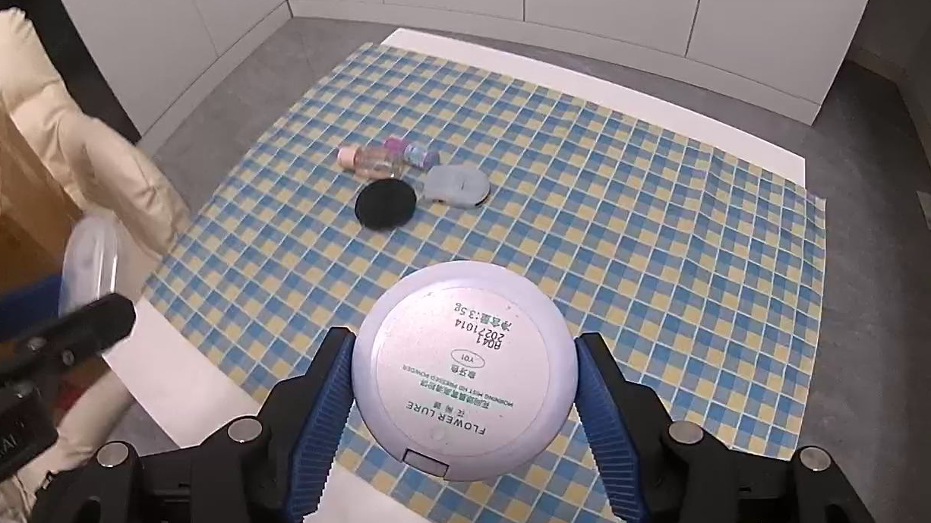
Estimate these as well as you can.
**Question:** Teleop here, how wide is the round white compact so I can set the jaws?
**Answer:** Around 0.057 metres, I'd say.

